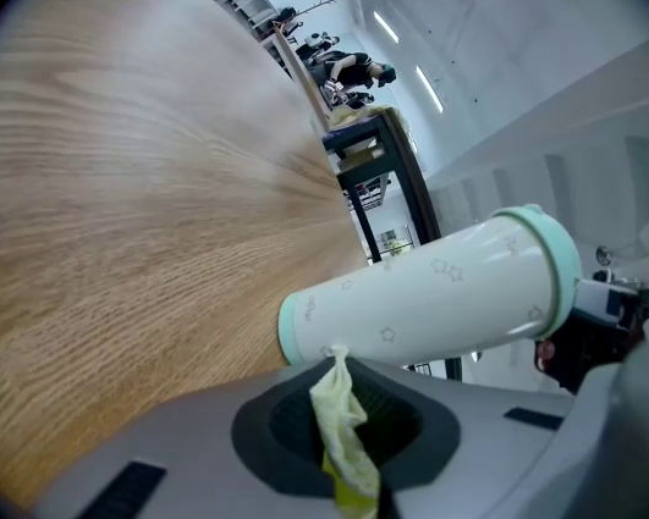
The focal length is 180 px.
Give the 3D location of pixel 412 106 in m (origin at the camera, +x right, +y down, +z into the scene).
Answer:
(2.048, -3.693, 3.440)

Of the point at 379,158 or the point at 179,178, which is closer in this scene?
the point at 179,178

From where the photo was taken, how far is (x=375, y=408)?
0.222ft

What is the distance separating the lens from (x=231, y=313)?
9.2cm

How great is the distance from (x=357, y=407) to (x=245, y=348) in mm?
67

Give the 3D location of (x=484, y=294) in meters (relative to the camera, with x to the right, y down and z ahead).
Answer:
(0.076, 0.016, 0.070)

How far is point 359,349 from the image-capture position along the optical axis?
94 millimetres

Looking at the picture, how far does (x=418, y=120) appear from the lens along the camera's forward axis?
3.521m

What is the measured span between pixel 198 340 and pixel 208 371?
0.050 feet

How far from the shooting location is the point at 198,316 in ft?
0.244

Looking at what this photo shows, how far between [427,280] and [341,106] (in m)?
0.782

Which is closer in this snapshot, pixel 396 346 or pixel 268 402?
pixel 268 402

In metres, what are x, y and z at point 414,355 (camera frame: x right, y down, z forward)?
(0.049, 0.052, 0.086)

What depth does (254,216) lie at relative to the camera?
13.5 centimetres

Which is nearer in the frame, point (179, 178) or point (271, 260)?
point (179, 178)

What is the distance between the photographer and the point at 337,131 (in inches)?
23.91

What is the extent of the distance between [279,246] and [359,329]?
0.314 feet

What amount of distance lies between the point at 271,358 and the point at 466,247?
13.0 cm

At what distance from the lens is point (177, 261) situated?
7.3cm

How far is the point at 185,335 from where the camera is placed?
0.065 meters

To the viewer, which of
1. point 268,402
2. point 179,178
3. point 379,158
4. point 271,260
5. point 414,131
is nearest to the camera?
point 268,402

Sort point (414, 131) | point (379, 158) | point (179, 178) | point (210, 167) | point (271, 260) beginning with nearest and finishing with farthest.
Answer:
point (179, 178)
point (210, 167)
point (271, 260)
point (379, 158)
point (414, 131)

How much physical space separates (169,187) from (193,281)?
0.163ft
